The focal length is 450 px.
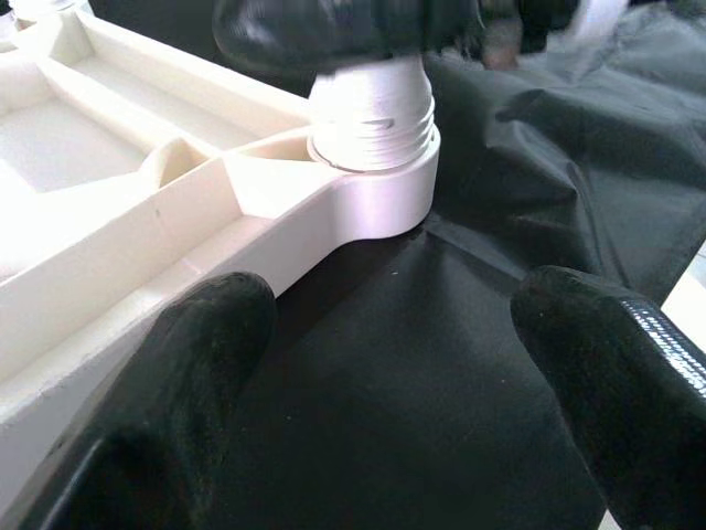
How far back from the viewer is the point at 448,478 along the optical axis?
0.402ft

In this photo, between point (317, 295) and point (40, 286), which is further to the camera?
point (317, 295)

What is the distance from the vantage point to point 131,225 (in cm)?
13.7

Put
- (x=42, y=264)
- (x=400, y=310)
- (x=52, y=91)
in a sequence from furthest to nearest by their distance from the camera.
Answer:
1. (x=52, y=91)
2. (x=400, y=310)
3. (x=42, y=264)

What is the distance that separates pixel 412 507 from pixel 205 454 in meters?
0.074

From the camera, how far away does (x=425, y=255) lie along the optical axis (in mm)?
181

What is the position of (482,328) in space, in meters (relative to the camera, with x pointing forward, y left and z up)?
(0.155, -0.043, -0.023)

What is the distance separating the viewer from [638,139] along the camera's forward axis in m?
0.208

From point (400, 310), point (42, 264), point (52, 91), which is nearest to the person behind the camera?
point (42, 264)

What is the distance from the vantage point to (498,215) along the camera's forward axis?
0.619 ft

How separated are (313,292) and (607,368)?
0.117 metres

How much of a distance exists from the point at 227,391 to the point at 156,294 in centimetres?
8.5

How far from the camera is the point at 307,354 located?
15.4cm

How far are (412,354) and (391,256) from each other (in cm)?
4.5

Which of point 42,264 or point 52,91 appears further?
point 52,91

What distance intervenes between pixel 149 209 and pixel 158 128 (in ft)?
0.250

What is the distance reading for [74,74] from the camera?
0.251 metres

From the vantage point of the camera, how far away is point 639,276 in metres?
0.162

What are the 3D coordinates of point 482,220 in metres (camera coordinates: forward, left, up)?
(0.189, -0.053, 0.016)

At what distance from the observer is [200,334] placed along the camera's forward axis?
2.64 inches

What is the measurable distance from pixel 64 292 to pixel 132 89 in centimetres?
19.6

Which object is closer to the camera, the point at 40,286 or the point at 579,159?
the point at 40,286

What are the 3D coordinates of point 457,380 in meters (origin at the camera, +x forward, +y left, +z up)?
(0.142, -0.032, -0.038)
